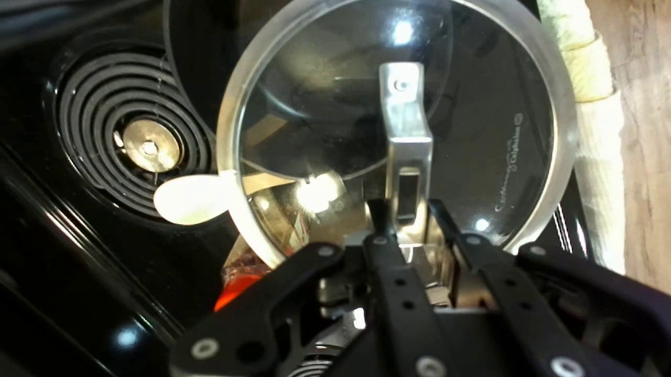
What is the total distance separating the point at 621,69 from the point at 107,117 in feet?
4.633

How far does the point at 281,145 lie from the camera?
0.193 m

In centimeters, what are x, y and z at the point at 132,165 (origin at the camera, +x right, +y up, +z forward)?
(-22.3, 2.6, 41.8)

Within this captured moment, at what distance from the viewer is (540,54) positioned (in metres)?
0.175

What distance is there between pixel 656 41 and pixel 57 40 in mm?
1479

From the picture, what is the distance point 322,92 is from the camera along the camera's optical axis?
187 mm

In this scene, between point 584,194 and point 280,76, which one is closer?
point 280,76

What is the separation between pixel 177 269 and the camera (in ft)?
1.679

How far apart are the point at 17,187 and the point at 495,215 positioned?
0.504 metres

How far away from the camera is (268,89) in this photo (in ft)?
0.592

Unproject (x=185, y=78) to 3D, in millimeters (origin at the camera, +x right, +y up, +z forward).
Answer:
(-105, 77, 266)

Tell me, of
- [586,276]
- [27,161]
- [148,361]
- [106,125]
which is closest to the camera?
[586,276]

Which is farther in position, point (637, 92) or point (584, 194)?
point (637, 92)

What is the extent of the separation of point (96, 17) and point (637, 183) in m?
1.666

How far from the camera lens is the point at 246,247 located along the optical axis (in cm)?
36.7

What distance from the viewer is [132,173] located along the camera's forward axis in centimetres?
42.4

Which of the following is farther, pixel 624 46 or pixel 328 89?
pixel 624 46

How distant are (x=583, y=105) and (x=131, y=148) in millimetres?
489

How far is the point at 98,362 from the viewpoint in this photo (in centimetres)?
47.2

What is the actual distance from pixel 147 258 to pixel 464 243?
483mm

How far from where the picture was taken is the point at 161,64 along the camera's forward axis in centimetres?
36.2

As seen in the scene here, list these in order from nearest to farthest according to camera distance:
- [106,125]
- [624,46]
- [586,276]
1. [586,276]
2. [106,125]
3. [624,46]

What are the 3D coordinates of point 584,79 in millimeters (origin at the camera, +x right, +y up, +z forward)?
(259, 115, 404)
